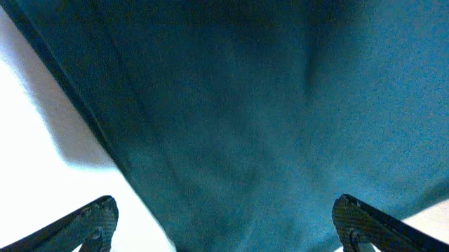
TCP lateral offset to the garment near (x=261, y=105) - 20 mm to the right.
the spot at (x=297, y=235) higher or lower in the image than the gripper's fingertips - Lower.
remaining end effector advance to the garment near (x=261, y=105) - 45 mm.
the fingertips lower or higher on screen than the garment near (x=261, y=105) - Lower.
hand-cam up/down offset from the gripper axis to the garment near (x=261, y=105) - 28 mm up.
